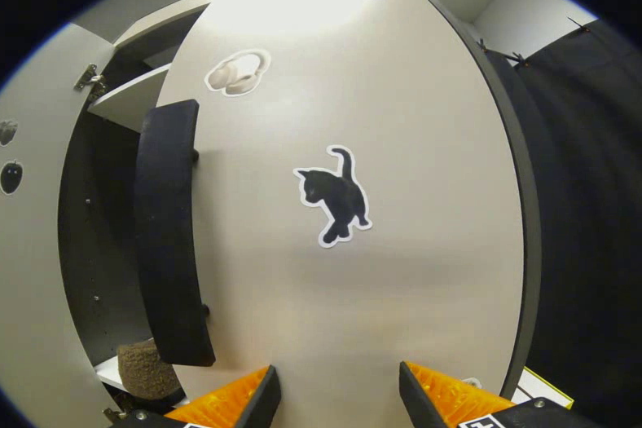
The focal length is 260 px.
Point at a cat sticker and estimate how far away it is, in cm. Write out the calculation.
Pixel: (332, 191)
Opposite edges: (304, 205), (361, 186)
Size in the image = √((361 - 304)² + (205 - 186)²) = 60 px
Physical size ≈ 3.2 cm
Depth = focal length × physical size / size in the image = 260 × 3.2 / 60 = 13.9 cm
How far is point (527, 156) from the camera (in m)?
0.14
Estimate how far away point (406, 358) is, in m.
0.14
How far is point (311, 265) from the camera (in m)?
0.13
